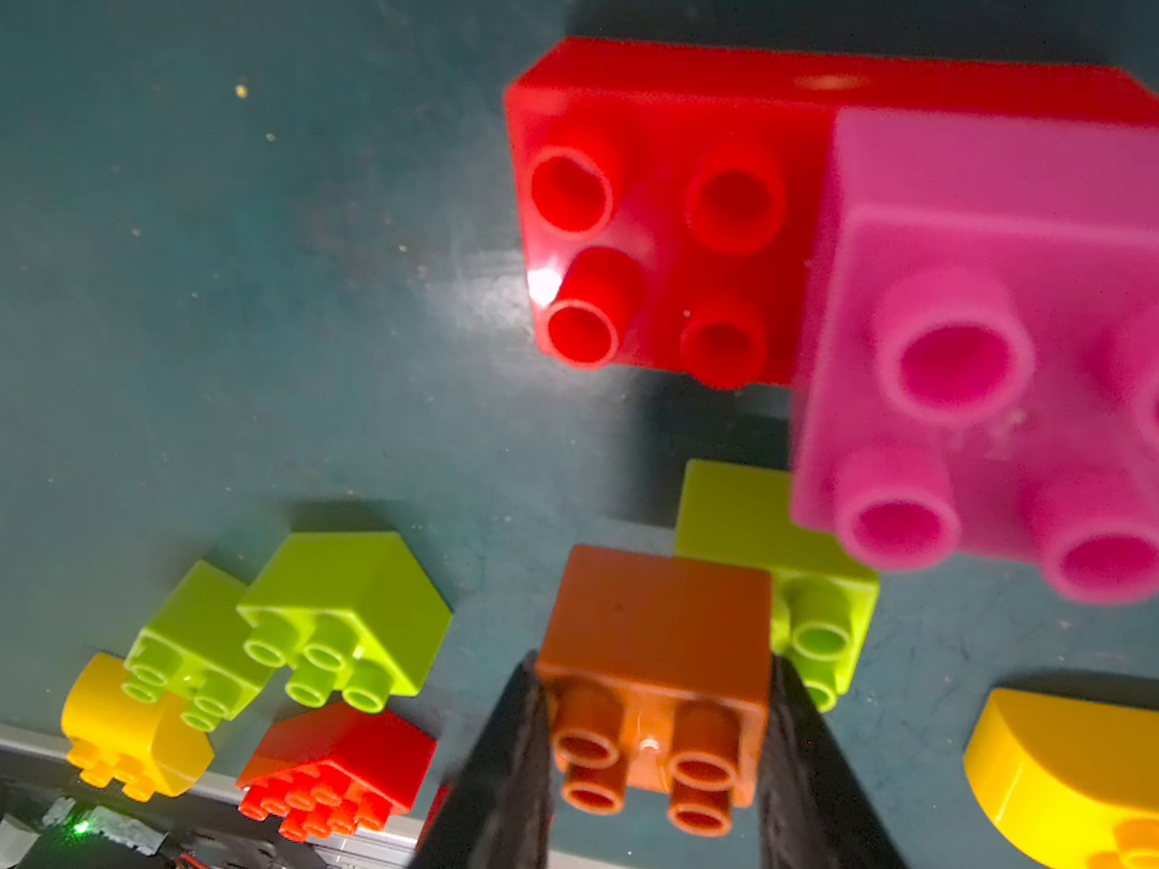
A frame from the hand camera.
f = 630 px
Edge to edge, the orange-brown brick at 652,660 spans 0.03 metres.
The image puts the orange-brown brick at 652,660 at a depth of 0.08 metres.
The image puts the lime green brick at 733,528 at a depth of 0.10 metres.
